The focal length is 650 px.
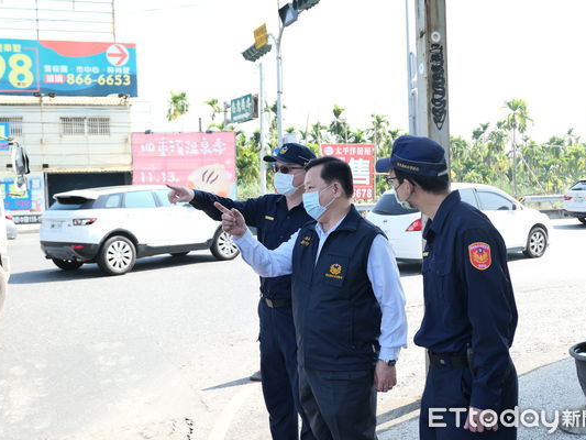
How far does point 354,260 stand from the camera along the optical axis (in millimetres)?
2839

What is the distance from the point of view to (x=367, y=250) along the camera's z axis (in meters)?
2.87

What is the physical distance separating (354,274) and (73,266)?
10586 mm

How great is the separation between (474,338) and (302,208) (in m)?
1.84

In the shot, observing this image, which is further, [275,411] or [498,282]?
[275,411]

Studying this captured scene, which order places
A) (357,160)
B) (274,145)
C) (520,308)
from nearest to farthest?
(520,308)
(357,160)
(274,145)

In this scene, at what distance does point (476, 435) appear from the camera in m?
2.31

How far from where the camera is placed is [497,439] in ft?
7.64

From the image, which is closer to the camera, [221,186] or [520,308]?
[520,308]

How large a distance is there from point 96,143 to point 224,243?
74.2ft

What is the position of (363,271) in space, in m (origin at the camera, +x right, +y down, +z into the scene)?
(0.31, 0.23, 2.85)

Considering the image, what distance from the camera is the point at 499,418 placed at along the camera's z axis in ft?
7.48

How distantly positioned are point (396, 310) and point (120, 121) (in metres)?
33.3

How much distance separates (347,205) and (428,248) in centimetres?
63

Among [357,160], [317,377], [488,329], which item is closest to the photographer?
[488,329]

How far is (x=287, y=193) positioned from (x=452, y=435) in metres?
2.00

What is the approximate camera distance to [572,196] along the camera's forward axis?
62.7 feet

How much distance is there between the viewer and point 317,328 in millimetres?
2851

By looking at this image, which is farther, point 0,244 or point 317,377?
point 0,244

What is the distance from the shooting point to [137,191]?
40.7ft

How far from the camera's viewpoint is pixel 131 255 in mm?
11966

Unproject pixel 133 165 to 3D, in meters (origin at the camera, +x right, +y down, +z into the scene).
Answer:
(-7.46, -2.55, 30.37)

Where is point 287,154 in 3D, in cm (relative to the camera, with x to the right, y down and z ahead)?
(-3, -40, 400)
